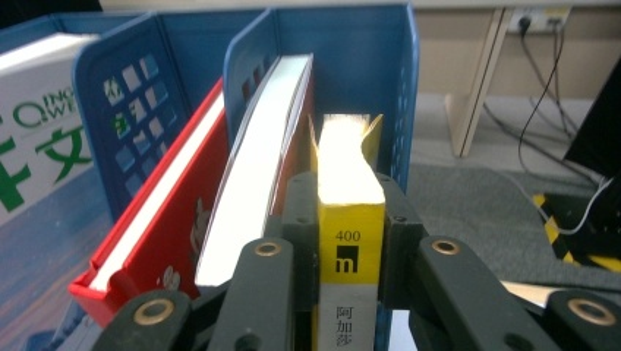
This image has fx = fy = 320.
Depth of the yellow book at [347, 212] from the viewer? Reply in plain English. 0.074m.
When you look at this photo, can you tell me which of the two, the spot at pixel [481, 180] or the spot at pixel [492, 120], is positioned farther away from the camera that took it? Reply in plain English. The more distant is the spot at pixel [492, 120].
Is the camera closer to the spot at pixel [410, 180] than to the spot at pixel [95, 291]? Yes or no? no
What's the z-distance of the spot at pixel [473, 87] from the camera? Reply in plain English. It's roughly 1.336m from the lens.
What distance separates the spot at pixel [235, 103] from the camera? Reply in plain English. Estimated at 0.153m.
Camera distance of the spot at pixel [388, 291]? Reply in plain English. Approximately 0.080m.
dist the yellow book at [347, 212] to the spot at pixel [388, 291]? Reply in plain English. I'd say 0.024m.
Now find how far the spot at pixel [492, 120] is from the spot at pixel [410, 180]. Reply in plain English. The distance is about 0.742m.
